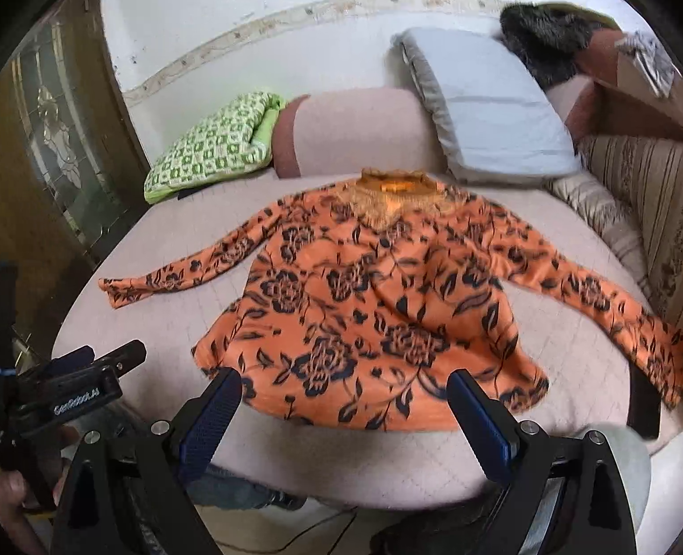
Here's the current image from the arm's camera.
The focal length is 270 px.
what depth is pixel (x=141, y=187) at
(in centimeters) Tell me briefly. The camera is separated from pixel (x=141, y=187) by 106.5cm.
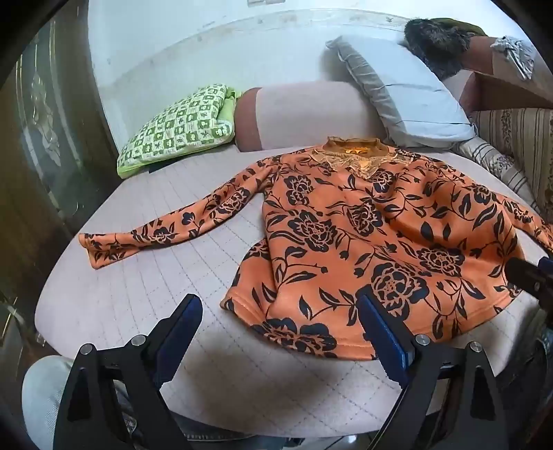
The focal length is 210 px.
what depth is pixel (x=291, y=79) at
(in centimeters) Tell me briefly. The camera is separated from pixel (x=291, y=79) by 83.7cm.
